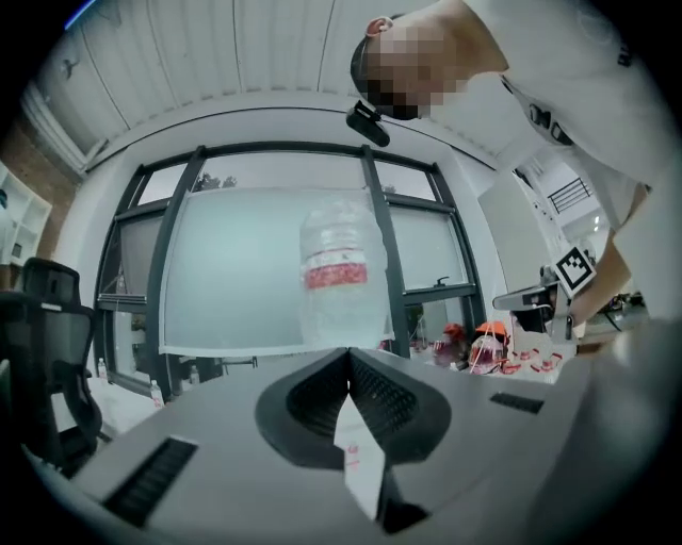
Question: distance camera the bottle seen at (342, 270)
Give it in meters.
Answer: Roughly 0.411 m.

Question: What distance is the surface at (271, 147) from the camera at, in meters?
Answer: Roughly 1.231 m.

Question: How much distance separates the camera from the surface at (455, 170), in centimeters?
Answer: Roughly 134.0 cm.

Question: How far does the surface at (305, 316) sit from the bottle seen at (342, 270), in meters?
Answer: Roughly 0.161 m.

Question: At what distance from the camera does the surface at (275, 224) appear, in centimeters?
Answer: Roughly 107.0 cm.

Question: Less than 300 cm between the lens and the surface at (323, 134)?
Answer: Yes.

